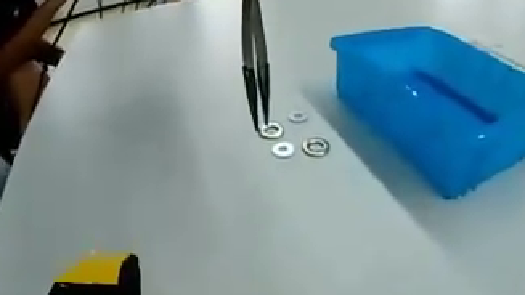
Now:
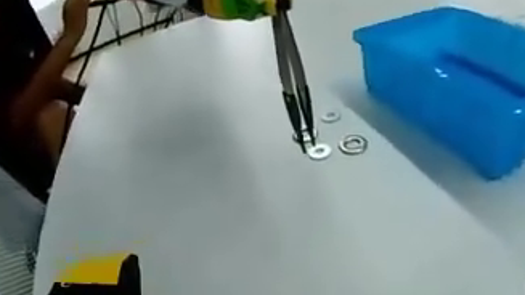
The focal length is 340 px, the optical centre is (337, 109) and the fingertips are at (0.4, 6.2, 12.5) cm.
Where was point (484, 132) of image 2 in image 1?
[445, 151]
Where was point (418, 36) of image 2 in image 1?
[394, 50]
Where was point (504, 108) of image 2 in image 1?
[469, 131]
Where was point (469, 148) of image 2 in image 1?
[429, 165]
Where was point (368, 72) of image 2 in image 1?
[340, 80]
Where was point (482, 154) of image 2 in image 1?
[440, 173]
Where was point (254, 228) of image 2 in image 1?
[211, 218]
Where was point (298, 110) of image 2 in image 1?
[256, 88]
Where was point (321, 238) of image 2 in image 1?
[276, 234]
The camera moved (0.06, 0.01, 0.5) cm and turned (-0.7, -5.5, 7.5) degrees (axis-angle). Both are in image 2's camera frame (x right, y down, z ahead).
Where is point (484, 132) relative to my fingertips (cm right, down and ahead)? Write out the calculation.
Same point in image 1: (445, 151)
Lens distortion: small
Without the rotation = (445, 151) rotated by (0.7, 5.5, -7.5) degrees = (486, 131)
Parallax in x = 486 − 484 = 2 px, too small to triangulate
Depth by eye ≈ 18.0 cm
Right of the camera ≈ 8.3 cm
Down from the camera ≈ 1.3 cm
Offset = (right, down, depth) − fingertips = (8.3, 1.3, 18.0) − (0.4, 6.2, 12.5) = (7.9, -4.9, 5.5) cm
If I closed now, would that point be between the fingertips? no
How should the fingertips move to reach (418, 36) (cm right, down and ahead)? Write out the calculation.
Same point in image 1: (394, 50)
Lens distortion: small
Without the rotation = (394, 50) rotated by (0.7, 5.5, -7.5) degrees = (420, 35)
Parallax in x = 420 − 418 = 2 px, too small to triangulate
Depth by eye ≈ 31.0 cm
Right of the camera ≈ 7.7 cm
Down from the camera ≈ -6.9 cm
Offset = (right, down, depth) − fingertips = (7.7, -6.9, 31.0) − (0.4, 6.2, 12.5) = (7.3, -13.1, 18.5) cm
If I closed now, would that point be between the fingertips? no
